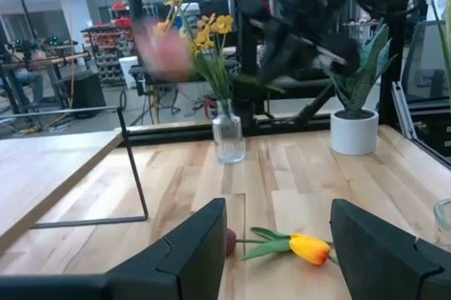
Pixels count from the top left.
- How much should the hand move in the plane at right angles to the fingers to point right at the maroon tulip at pixel 233,241?
- left 0.035 m, down 0.187 m
- Does the yellow tulip at pixel 311,249 lie on the left-hand or right-hand side of the gripper?
- right
- How far in front of the end effector tip, along its axis, is the yellow tulip at pixel 311,249?
- 0.225 m
